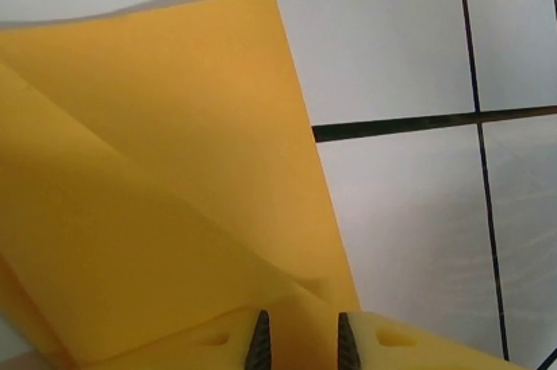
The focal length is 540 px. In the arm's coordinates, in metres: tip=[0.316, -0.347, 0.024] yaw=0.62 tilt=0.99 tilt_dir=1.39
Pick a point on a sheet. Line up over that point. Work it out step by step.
Sheet: at (138, 180)
Going straight down, the gripper lands at: (264, 328)
Error right in the image ≈ -0.027 m
Error up in the image ≈ 0.026 m
Image right, in the arm's axes = (cos(yaw), sin(yaw)) = (cos(0.62), sin(0.62)) = (0.814, 0.581)
Image up, in the arm's axes = (-sin(yaw), cos(yaw)) = (-0.581, 0.814)
Move = error right * image right + error up * image up = -0.027 * (0.814, 0.581) + 0.026 * (-0.581, 0.814) = (-0.037, 0.005) m
New position = tip + move = (0.316, -0.347) + (-0.037, 0.005) = (0.279, -0.342) m
Length of the move = sqrt((-0.037)^2 + 0.005^2) = 0.037 m
Lined up before moving (within 0.02 m)? 0.037 >= 0.02, so no
